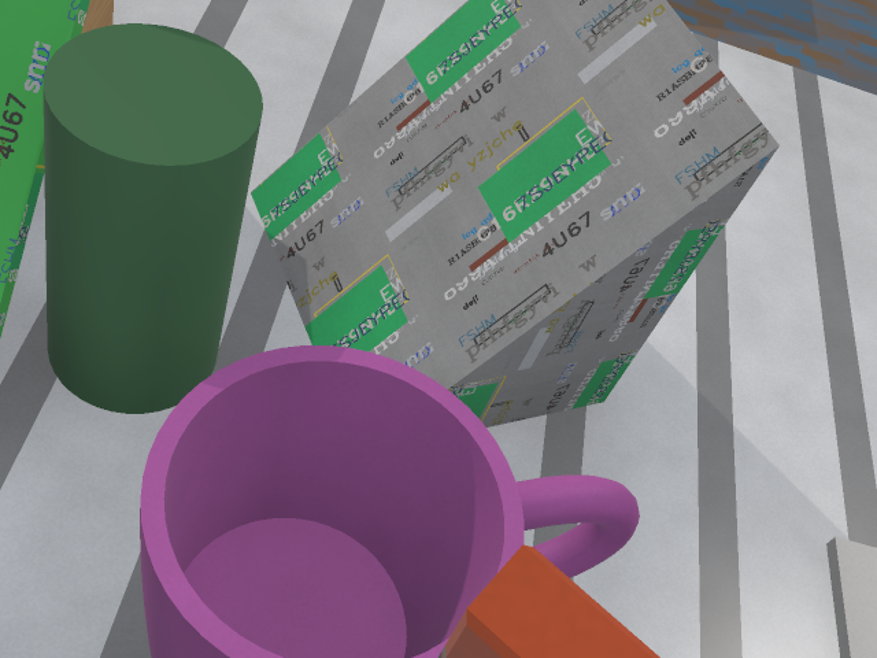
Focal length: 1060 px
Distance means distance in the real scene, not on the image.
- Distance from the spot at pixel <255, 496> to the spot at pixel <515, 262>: 8.5 centimetres
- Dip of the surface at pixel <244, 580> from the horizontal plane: 0°
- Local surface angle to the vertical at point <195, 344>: 0°
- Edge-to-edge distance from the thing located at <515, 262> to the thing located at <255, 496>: 2.3 centimetres
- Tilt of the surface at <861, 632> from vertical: 90°
